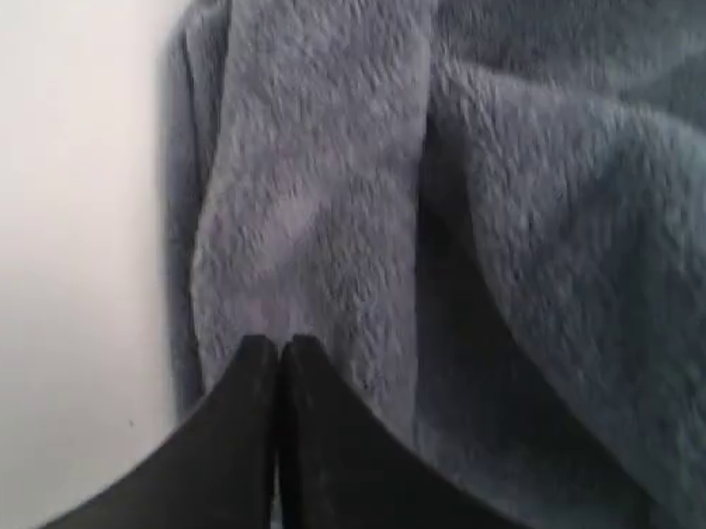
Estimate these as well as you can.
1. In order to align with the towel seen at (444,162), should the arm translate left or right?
right
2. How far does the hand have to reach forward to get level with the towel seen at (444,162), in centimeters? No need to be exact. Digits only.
8
